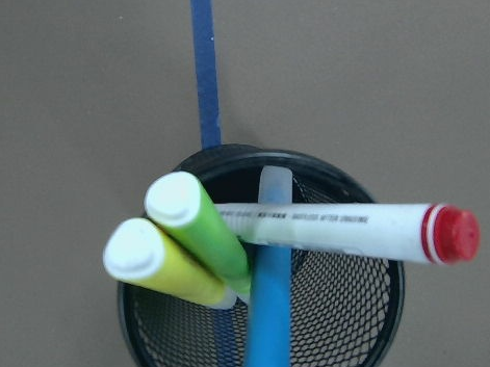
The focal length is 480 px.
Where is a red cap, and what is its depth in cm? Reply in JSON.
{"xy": [456, 231], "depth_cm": 11.5}
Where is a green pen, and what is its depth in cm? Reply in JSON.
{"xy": [179, 204], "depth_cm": 12.3}
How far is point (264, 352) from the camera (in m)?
0.152
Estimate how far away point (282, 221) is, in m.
0.160
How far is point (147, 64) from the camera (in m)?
0.231
